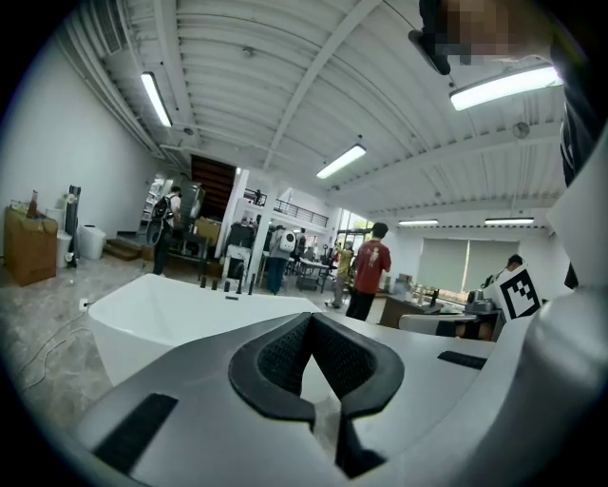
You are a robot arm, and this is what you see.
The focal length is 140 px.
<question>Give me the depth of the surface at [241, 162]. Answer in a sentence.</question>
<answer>Looking through the camera, the surface at [241, 162] is about 2.94m away.</answer>
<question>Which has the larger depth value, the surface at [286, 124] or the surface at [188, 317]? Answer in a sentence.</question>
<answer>Of the surface at [286, 124] and the surface at [188, 317], the camera is farther from the surface at [286, 124].</answer>
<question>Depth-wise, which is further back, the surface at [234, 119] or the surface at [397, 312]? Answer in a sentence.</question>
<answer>Ranking the surface at [234, 119] and the surface at [397, 312] by depth, the farther comes out as the surface at [234, 119].</answer>
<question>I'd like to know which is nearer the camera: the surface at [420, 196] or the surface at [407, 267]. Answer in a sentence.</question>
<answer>Between the surface at [420, 196] and the surface at [407, 267], the one that comes first in depth is the surface at [420, 196].</answer>
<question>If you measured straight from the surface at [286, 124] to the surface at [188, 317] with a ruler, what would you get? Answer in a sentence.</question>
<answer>The straight-line distance between the surface at [286, 124] and the surface at [188, 317] is 2.55m.</answer>
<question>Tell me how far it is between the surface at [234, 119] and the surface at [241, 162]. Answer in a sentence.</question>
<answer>A straight line from the surface at [234, 119] to the surface at [241, 162] would be 1.15m long.</answer>
